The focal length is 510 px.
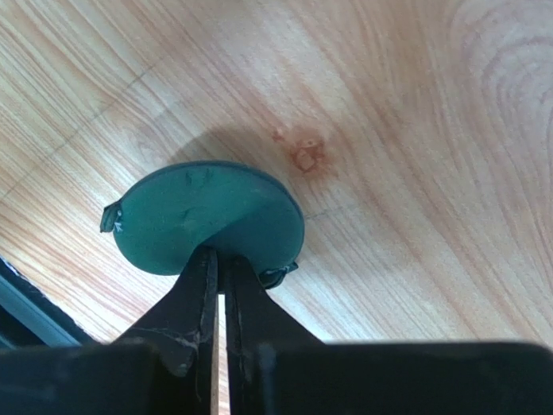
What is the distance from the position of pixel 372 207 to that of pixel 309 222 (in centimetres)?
1.7

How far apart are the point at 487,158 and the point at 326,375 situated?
9.6cm

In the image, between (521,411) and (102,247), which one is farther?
(102,247)

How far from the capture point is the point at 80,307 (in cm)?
17.9

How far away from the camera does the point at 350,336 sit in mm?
158

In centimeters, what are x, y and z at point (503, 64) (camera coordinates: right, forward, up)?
(4.5, 10.6, 2.9)

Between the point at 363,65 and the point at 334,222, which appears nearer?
the point at 363,65

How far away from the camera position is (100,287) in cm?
17.1

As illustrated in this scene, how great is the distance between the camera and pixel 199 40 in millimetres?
115

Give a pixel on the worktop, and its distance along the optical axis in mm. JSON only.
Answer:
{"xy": [500, 98], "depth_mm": 110}

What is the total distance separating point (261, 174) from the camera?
125 mm

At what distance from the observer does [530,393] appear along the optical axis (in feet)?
0.112

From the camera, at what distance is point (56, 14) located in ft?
0.390

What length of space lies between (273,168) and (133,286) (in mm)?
69

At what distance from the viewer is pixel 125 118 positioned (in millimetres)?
131

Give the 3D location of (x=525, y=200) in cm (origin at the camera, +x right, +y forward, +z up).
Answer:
(5.7, 12.1, 0.2)

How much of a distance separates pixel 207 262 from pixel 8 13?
0.079m

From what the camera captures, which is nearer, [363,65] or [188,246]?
[363,65]
